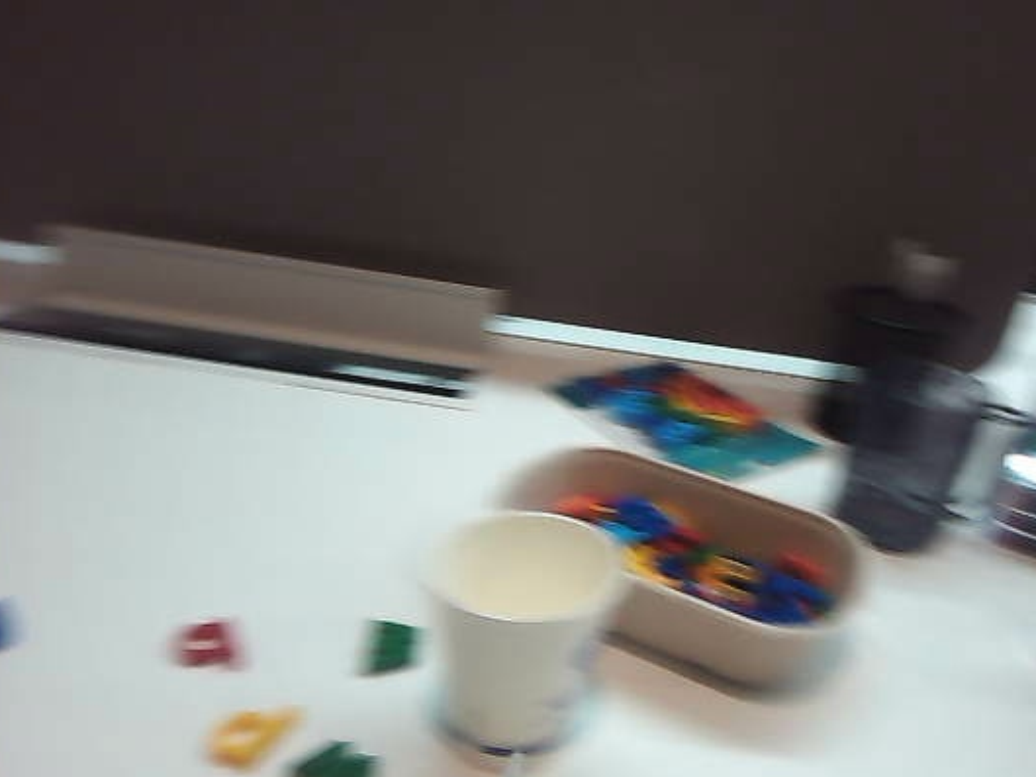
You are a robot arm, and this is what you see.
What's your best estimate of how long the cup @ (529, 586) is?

9.4 cm end to end.

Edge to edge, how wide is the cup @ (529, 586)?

6.2 cm

